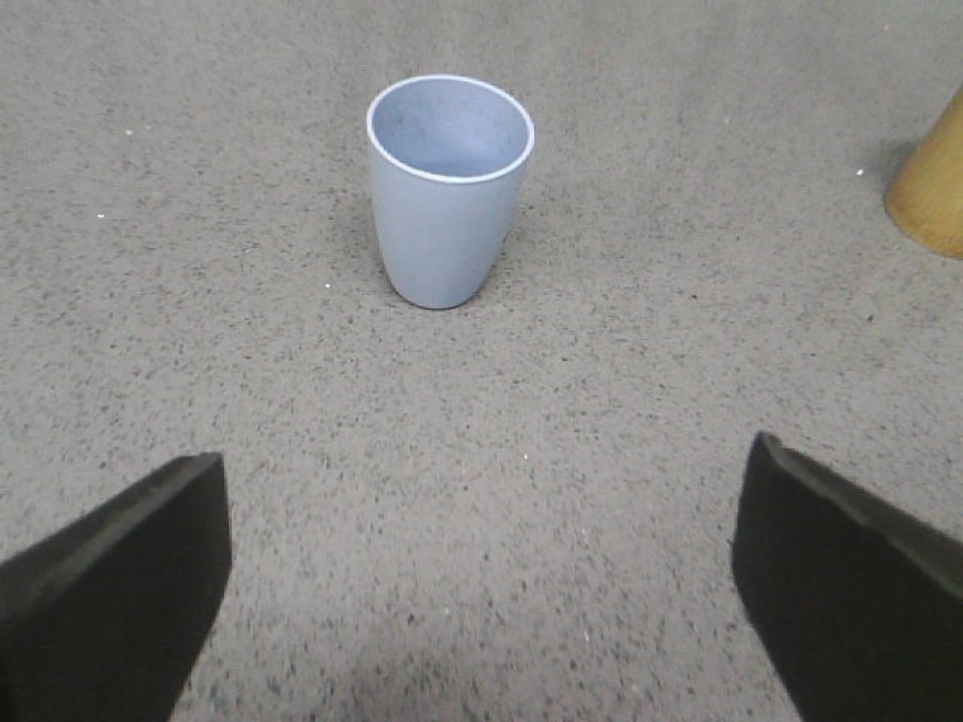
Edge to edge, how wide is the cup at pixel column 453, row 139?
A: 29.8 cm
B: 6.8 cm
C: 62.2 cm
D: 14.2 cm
B
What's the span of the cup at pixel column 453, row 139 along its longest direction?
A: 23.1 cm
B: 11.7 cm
B
